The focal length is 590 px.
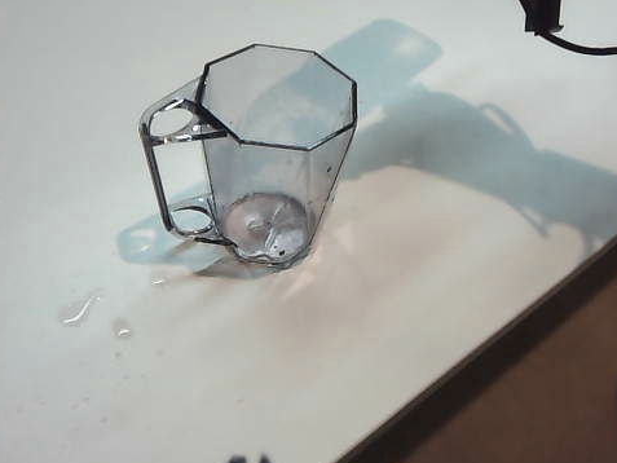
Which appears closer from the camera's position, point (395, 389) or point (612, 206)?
point (395, 389)

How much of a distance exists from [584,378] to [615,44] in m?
0.579

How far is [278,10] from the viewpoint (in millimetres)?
523

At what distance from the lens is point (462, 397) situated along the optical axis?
81.5 cm

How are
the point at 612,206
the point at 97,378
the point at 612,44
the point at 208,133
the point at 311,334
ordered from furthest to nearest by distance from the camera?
the point at 612,44
the point at 612,206
the point at 311,334
the point at 97,378
the point at 208,133

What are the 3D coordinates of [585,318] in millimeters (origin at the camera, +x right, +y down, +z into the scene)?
(471, 149, 1001)

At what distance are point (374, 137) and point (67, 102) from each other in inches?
8.63

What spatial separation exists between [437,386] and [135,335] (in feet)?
0.536

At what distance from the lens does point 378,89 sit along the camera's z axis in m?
0.468

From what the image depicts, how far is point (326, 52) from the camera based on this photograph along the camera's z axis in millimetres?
492

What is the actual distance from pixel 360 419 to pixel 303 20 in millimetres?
359

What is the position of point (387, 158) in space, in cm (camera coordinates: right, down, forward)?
(5.6, -5.2, 41.9)

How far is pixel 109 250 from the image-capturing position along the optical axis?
0.343 meters

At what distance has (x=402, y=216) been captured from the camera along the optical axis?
15.17 inches

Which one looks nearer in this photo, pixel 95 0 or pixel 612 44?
pixel 95 0

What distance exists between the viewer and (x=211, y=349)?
310 mm

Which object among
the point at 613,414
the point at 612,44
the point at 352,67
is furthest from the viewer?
the point at 613,414

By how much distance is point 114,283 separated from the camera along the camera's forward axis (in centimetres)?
32.8

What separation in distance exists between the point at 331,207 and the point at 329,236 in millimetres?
24

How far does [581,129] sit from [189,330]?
1.123ft

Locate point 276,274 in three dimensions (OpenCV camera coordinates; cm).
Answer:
(-1.9, 2.6, 34.4)

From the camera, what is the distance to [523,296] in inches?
14.00

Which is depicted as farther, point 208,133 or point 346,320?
point 346,320
